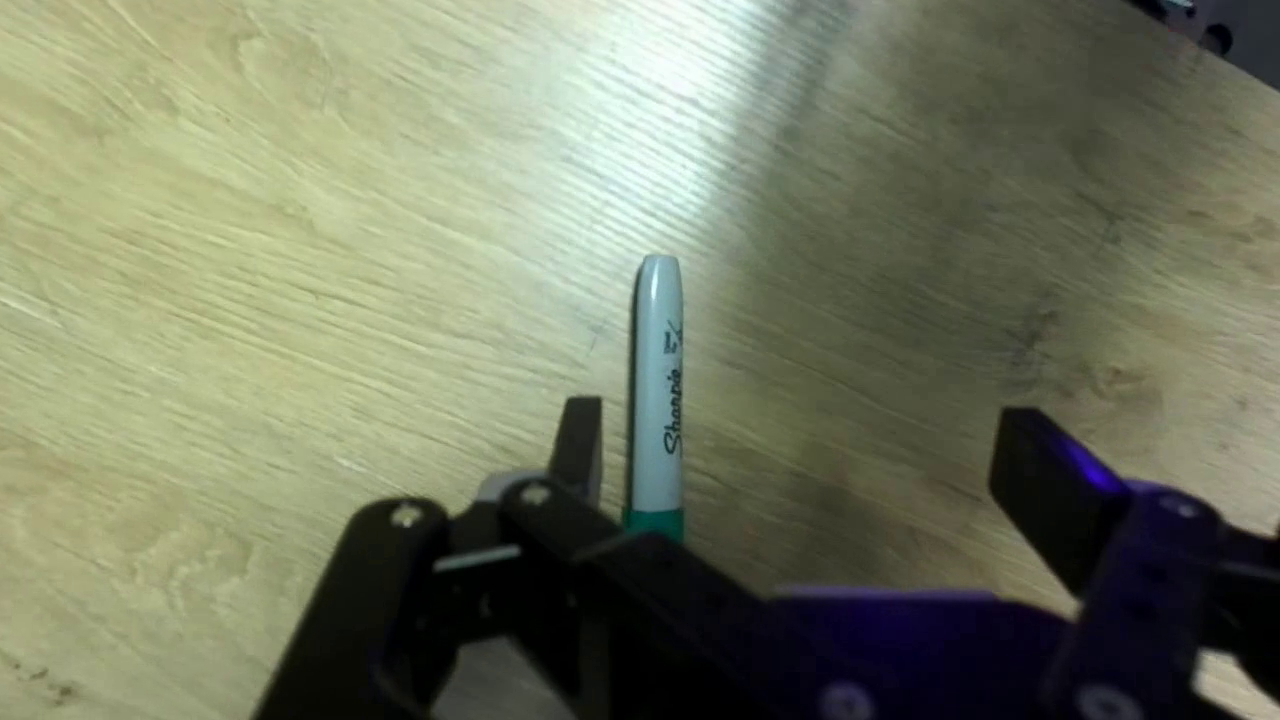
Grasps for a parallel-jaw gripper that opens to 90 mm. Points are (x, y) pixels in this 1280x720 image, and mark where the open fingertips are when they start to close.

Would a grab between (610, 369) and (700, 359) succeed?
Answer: Yes

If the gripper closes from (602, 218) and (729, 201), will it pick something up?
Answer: No

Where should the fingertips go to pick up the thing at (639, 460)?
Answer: [[602, 389], [708, 387]]

